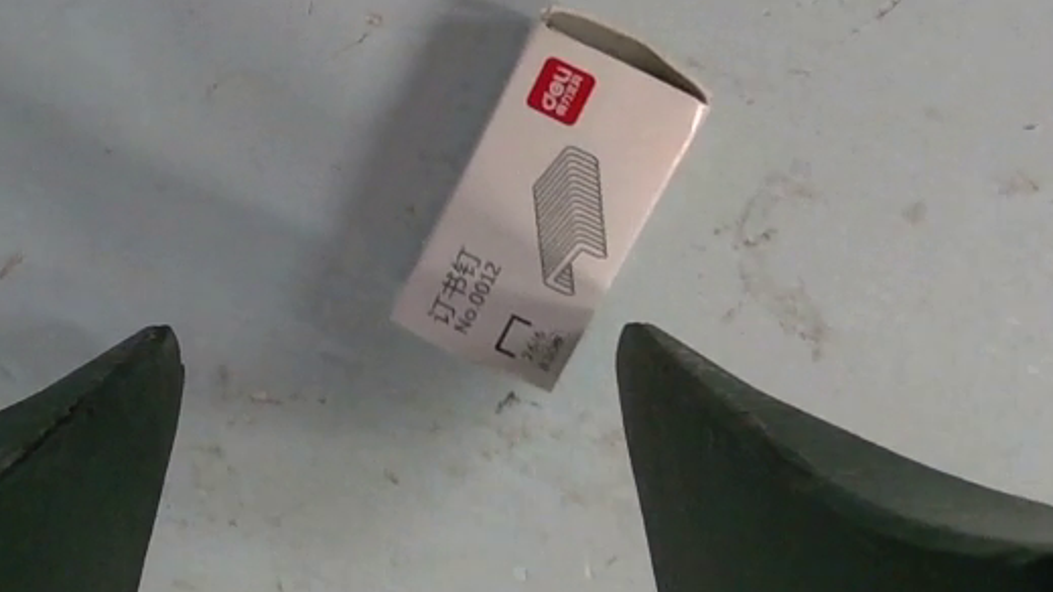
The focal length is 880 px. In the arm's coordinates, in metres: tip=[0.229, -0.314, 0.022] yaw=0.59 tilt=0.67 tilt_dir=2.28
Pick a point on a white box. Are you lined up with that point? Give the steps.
White box: at (599, 112)
Spot straight below the gripper: (405, 316)
Offset right in the image: about 0.033 m
Offset up in the image: about 0.040 m
Image right, in the arm's axes = (cos(yaw), sin(yaw)) = (cos(0.59), sin(0.59)) = (0.831, 0.556)
Image up, in the arm's axes = (-sin(yaw), cos(yaw)) = (-0.556, 0.831)
Move = offset right * image right + offset up * image up = 0.033 * (0.831, 0.556) + 0.040 * (-0.556, 0.831) = (0.005, 0.052) m
New position = tip + move = (0.229, -0.314) + (0.005, 0.052) = (0.234, -0.262) m
Distance to move = sqrt(0.005^2 + 0.052^2) = 0.052 m
Lined up (within 0.02 m)? 0.052 >= 0.02, so no
